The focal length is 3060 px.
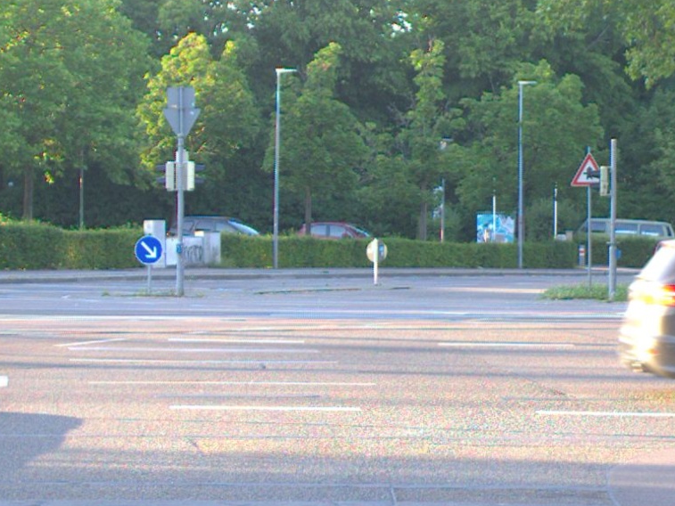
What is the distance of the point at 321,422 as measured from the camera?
23733mm

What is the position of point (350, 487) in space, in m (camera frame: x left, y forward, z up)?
(-0.08, 18.32, -1.40)

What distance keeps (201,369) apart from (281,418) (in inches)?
222

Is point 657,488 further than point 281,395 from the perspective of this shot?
No

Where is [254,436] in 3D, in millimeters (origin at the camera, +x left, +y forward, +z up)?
(612, 22628, -1350)

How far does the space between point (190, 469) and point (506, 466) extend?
2314mm

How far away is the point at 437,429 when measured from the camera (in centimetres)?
2363

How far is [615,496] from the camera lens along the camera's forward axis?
60.3 feet

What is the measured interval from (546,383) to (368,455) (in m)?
7.85

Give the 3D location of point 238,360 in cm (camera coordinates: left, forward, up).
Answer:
(101, 3123, -109)

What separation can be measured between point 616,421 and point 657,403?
6.33ft

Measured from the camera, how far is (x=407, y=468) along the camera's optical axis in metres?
19.9

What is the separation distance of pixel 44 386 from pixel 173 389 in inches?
44.7

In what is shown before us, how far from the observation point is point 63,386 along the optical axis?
2716 centimetres

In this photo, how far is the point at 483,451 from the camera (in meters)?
21.5

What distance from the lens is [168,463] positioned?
786 inches

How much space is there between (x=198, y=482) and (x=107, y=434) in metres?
3.97

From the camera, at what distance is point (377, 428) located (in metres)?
23.5

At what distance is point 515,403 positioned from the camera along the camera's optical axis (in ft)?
85.4
